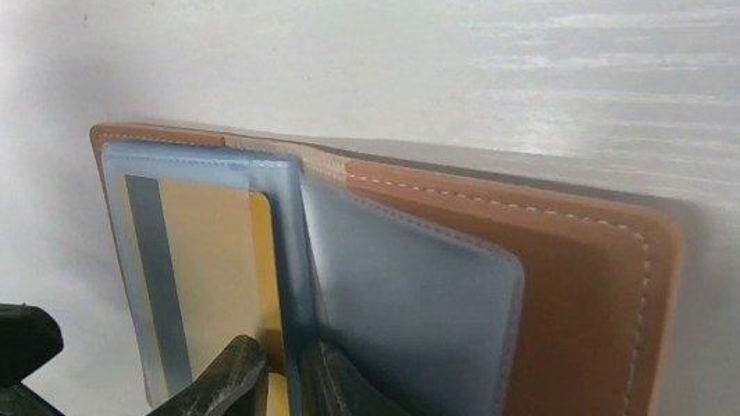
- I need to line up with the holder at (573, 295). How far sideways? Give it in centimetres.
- Right by 4.6 centimetres.
